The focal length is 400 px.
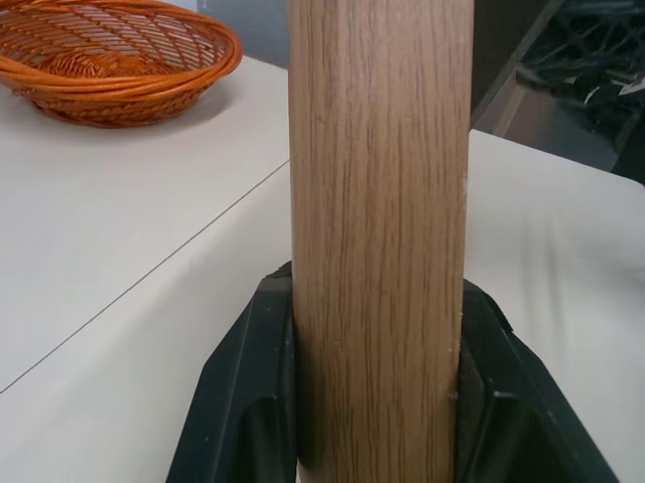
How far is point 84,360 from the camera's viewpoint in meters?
0.22

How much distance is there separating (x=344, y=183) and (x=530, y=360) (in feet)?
0.14

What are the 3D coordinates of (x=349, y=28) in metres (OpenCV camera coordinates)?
(0.004, -0.035, 0.065)

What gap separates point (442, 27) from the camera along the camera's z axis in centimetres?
6.5

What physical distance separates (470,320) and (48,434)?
0.703ft

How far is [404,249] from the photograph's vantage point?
2.55 inches

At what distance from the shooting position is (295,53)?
0.233 feet

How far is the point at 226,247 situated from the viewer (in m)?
0.30

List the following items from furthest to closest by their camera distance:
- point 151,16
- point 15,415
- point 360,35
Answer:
point 151,16 > point 15,415 > point 360,35

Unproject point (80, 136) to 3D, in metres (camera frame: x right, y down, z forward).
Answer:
(-0.228, -0.101, 0.371)

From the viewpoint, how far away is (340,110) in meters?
0.07

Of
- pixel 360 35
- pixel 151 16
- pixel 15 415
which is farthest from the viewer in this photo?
pixel 151 16

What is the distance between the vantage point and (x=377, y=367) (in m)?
0.07

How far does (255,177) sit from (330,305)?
324 millimetres

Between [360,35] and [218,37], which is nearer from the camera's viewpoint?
[360,35]

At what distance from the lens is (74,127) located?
37.9cm

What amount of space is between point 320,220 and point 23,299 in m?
0.26

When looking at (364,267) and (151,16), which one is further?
(151,16)

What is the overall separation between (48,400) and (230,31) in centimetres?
42.9

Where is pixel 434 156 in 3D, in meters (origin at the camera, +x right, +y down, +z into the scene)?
(0.019, -0.014, 0.066)

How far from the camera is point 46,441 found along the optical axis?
18.9cm

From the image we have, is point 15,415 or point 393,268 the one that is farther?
point 15,415

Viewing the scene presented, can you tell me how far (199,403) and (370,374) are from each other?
0.090ft
